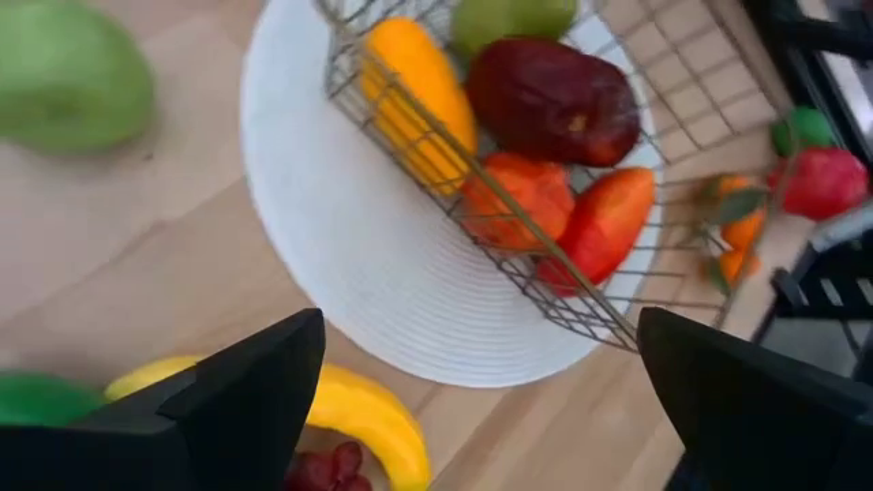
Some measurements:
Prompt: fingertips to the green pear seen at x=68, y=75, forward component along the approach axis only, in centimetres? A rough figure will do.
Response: around 10 centimetres

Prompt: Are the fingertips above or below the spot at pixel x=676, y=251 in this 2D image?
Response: below

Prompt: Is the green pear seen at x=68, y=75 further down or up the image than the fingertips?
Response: up

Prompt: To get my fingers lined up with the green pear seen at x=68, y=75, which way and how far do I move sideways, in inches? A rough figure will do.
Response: left: 7 inches

